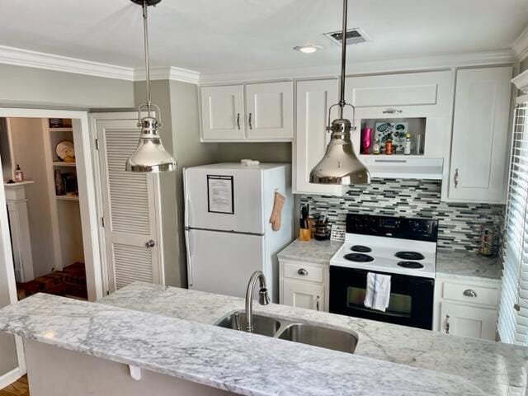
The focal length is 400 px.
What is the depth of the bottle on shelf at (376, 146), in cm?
306.8
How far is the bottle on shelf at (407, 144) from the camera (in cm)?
293.0
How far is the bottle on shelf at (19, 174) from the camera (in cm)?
455.1
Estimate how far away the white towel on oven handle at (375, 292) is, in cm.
271.3
